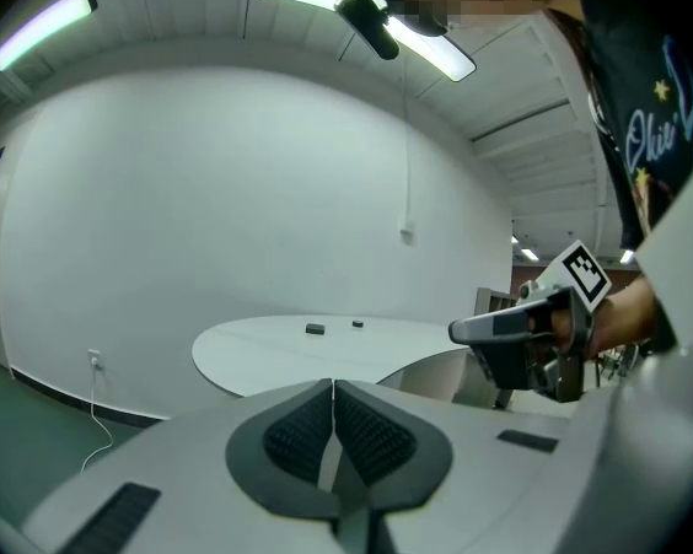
**Camera-to-surface at <269, 182> range in centimetres? Just the number.**
86.4

**Is the white curved table at <307, 350> nearer the camera than the surface at <483, 399>, or is it the reverse?**
white curved table at <307, 350>

**The surface at <414, 138> and the surface at <469, 377>: which of them is farther from the lens?**
surface at <469, 377>

**Where along the depth axis is the surface at <213, 216>, counting from the camera in centimetres? Just the number.**
75.3

**What's the camera depth reading for the surface at <328, 199> in centimetres? Just the number.**
100.2

**Check whether the distance from the camera to the surface at <455, 285> exceeds 300 cm. Return a boolean.**
false

**what is distance between the surface at <213, 216> and the white curved table at <307, 350>
I need it in centimetres. Just the number.**
78.3

